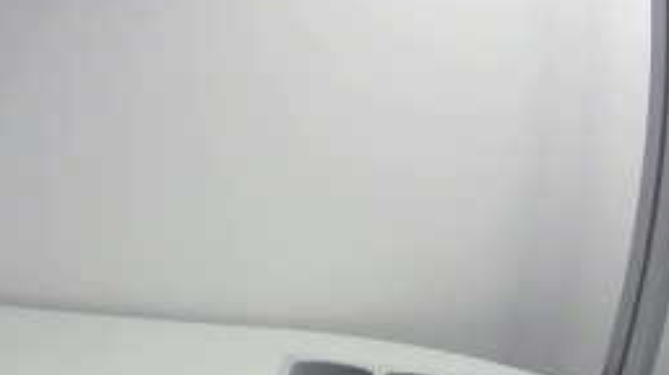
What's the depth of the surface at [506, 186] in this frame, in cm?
87.2cm from the camera.

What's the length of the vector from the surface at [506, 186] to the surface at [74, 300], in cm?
Straight line: 64.9cm.

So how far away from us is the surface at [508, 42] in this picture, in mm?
Its depth is about 852mm.

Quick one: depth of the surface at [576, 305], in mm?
It's 922mm away.

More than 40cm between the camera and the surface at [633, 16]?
Yes.

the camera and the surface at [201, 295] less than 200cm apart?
Yes.

